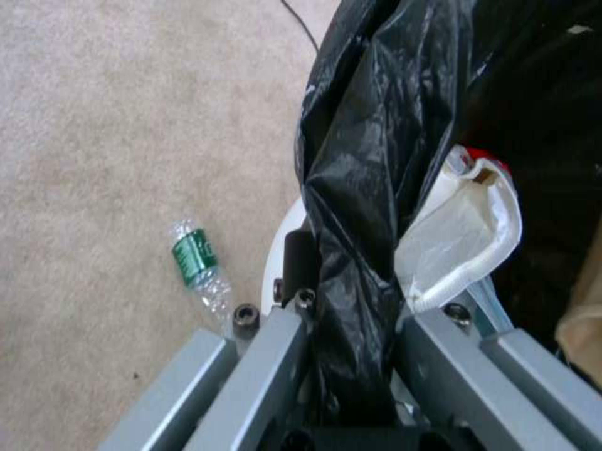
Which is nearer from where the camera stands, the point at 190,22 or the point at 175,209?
the point at 175,209

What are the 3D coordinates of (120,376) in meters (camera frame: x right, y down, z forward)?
(-0.246, 0.159, 0.421)

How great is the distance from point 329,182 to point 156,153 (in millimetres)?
573

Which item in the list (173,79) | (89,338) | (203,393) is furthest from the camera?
(173,79)

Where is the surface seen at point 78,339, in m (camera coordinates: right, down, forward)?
(-0.302, 0.121, 0.420)

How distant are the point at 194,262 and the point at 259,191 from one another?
0.205m

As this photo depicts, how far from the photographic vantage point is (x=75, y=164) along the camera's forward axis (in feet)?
1.690

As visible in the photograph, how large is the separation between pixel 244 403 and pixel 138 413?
2.1 cm

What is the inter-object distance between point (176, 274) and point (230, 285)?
0.089 m

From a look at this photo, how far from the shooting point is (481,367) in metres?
0.071

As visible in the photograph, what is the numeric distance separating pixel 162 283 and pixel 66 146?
0.811 feet

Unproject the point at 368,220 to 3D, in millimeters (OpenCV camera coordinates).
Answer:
(20, -1, 87)

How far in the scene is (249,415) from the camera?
62mm

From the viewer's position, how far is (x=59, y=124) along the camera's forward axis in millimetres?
533

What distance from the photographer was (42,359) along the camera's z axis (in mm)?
397

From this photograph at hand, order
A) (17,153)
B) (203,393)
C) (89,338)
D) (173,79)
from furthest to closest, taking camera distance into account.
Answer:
(173,79)
(17,153)
(89,338)
(203,393)

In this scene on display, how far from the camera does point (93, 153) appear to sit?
1.754 feet

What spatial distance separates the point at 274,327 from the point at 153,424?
34 millimetres

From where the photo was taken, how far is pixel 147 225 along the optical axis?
52.0 centimetres

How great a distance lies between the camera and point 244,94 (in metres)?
0.734

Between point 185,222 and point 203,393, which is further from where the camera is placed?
point 185,222

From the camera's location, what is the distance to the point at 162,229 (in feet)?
1.729
